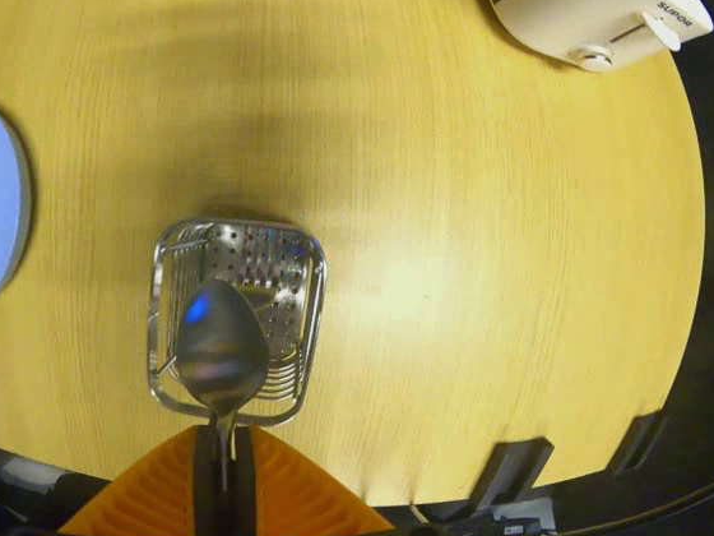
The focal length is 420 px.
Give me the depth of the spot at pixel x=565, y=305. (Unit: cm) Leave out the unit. 28.6
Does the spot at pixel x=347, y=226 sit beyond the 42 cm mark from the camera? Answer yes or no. no
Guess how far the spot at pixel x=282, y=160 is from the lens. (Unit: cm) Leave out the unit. 25.6
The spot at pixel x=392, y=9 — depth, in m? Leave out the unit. 0.252
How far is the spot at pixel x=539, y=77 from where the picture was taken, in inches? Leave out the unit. 10.4
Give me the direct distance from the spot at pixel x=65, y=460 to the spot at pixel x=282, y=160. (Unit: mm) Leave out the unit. 348
